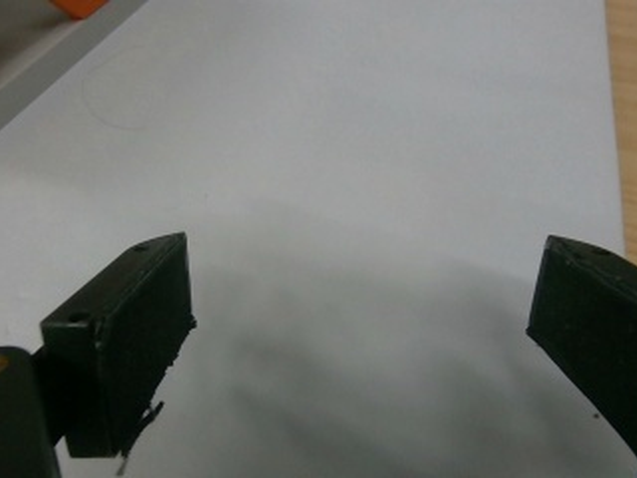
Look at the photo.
Prompt: From where this photo was taken, how far away is the spot at pixel column 335, row 74?
Response: 19.1 centimetres

Prompt: What depth would a depth sensor at the camera report for the spot at pixel column 132, row 289?
Response: 7.2 centimetres

Prompt: Report the depth value at the spot at pixel column 371, row 130.
Response: 17.0 centimetres

Prompt: At what distance from the camera does the spot at pixel column 424, row 277 appear?
Response: 13.2 centimetres

Prompt: the spot at pixel column 114, row 84 further from lens than the spot at pixel column 283, row 188
Response: Yes

Prompt: If I'm looking through this camera, how far away is the spot at pixel column 24, row 86?
Response: 17.3 centimetres

Prompt: How far are the spot at pixel column 283, row 188 and the spot at pixel column 371, row 130 from each other?
Response: 4.5 centimetres

